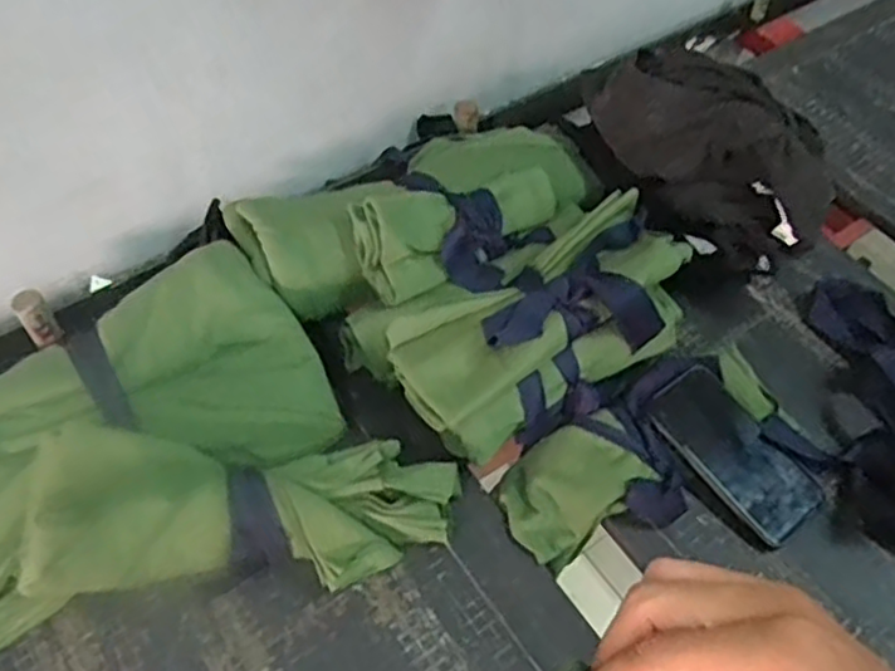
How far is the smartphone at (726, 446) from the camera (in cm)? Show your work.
Edges: (667, 387), (800, 523)
Real size parallel to the image plane ≈ 15.9 cm
Apparent size = √((800 − 667)² + (523 − 387)²) = 190 px
Focal length ≈ 790 px
Depth = focal length × real size / apparent size = 790 × 15.9 / 190 = 66.1 cm
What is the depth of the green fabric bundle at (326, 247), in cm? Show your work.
Edges: (255, 270), (584, 165)
Real size parallel to the image plane ≈ 31.3 cm
Apparent size = √((584 − 255)² + (270 − 165)²) = 345 px
Depth = focal length × real size / apparent size = 790 × 31.3 / 345 = 71.7 cm
